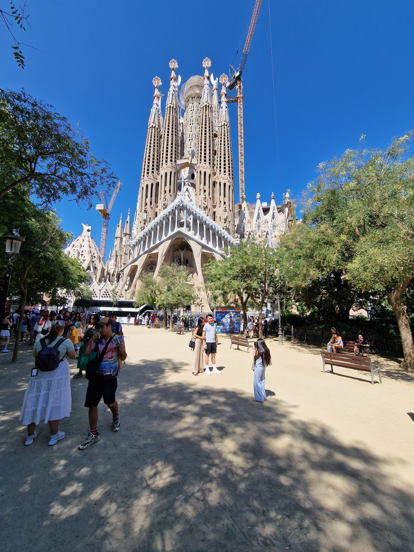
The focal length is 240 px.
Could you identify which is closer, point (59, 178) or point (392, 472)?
point (392, 472)

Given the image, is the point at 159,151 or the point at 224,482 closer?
the point at 224,482

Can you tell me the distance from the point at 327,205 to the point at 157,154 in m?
50.5

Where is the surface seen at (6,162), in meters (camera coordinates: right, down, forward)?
(-5.04, -2.85, 6.08)

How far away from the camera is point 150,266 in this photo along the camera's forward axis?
44344 millimetres

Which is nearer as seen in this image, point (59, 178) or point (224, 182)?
point (59, 178)

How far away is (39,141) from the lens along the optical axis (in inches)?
232

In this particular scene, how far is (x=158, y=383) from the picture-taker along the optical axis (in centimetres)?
571

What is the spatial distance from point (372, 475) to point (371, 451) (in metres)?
0.57

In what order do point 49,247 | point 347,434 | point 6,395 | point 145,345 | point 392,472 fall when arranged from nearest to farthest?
point 392,472 → point 347,434 → point 6,395 → point 49,247 → point 145,345

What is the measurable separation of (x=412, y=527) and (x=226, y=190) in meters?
51.2

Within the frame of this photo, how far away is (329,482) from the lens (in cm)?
253

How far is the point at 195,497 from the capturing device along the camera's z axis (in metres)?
2.29

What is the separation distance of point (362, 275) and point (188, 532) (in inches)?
312

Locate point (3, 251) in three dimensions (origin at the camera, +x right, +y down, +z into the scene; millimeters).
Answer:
(-7801, -950, 9305)

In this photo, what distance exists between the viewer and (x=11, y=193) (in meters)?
8.02

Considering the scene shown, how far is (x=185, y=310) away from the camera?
111ft

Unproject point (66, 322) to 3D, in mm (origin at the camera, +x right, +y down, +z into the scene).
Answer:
(-5190, 1720, 8930)

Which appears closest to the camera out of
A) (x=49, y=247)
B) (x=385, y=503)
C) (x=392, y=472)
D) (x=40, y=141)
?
(x=385, y=503)

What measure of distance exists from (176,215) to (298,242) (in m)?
28.3

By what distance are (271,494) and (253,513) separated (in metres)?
0.32

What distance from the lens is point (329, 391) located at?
215 inches

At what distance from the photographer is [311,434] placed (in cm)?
351
